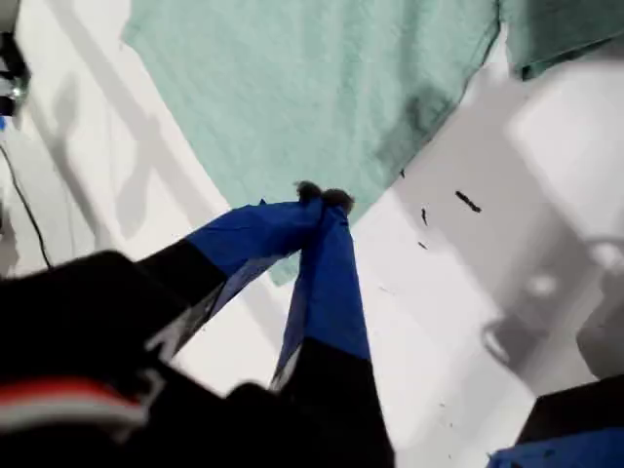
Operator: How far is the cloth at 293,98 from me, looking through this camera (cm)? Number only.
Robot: 28.1
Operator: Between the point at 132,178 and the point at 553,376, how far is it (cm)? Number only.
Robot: 32.9
